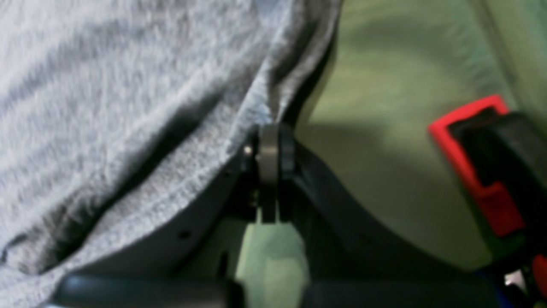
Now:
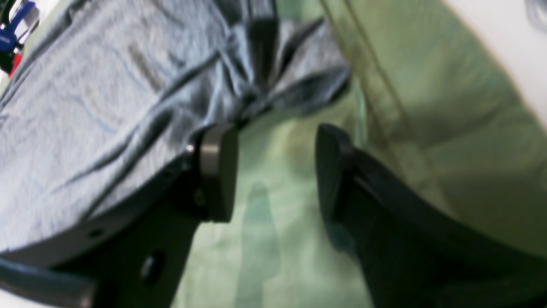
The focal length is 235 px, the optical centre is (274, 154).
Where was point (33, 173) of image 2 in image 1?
out of view
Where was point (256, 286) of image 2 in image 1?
[256, 55]
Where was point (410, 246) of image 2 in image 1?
on the gripper
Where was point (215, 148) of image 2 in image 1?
moved
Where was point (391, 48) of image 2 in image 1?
out of view
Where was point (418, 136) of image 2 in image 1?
out of view
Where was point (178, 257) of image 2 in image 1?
on the gripper
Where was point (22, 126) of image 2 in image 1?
out of view
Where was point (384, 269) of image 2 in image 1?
on the gripper
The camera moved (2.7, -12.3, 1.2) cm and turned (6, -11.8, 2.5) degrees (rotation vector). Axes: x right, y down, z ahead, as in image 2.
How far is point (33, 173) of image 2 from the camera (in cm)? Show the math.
Match in image 1: out of view, so can't triangulate
Depth by eye ≈ 28.6 cm
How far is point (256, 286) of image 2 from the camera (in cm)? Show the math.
Match in image 1: (256, 55)
Lens distortion: small
Without the rotation = (256, 55) rotated by (-6, 11.8, -2.5) degrees = (301, 82)
Shift in y = 82 - 286 = -204 px
Pixels from centre = 82 - 154 = -72 px
Depth = (focal length · move down - pixels from centre · move ahead) / shift = (235 · (-12.3) - (-72) · 1.2) / (-204) = (-2890.5 - (-86.4)) / (-204) = -2804.1 / (-204) = 13.7 cm
